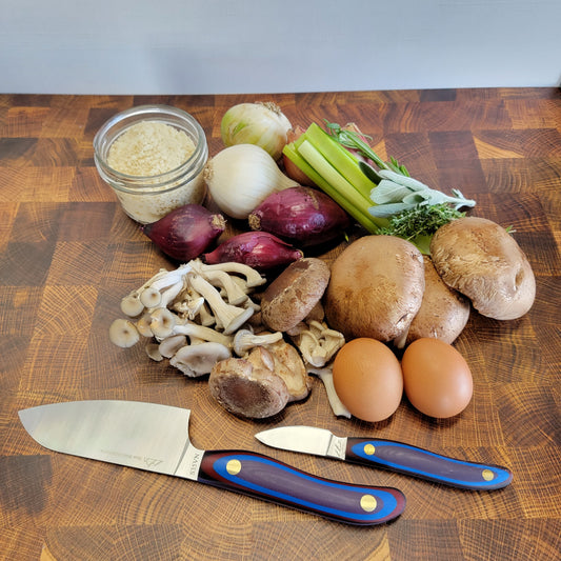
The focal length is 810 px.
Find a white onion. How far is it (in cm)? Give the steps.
Pixel: (243, 179)
Edges: (207, 184), (297, 183)
Apparent size = sqrt((297 - 207)^2 + (184 - 183)^2) = 90 px
True size: about 6.7 cm
Depth = focal length * true size / apparent size = 810 * 6.7 / 90 = 60.3 cm
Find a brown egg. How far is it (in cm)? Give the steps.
Pixel: (367, 379)
Edges: (354, 339), (382, 420)
Apparent size = sqrt((382 - 354)^2 + (420 - 339)^2) = 86 px
True size: about 5.5 cm
Depth = focal length * true size / apparent size = 810 * 5.5 / 86 = 51.8 cm
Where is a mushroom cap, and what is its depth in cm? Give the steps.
Pixel: (375, 288)
Edges: (345, 338), (405, 240)
Apparent size = sqrt((405 - 345)^2 + (338 - 240)^2) = 115 px
True size: about 7.7 cm
Depth = focal length * true size / apparent size = 810 * 7.7 / 115 = 54.2 cm
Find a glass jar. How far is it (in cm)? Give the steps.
Pixel: (159, 185)
Edges: (128, 109), (173, 208)
Apparent size = sqrt((173 - 128)^2 + (208 - 109)^2) = 109 px
True size: about 8.2 cm
Depth = focal length * true size / apparent size = 810 * 8.2 / 109 = 60.9 cm
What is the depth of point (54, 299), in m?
0.605
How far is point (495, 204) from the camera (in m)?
0.648
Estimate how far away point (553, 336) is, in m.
0.583
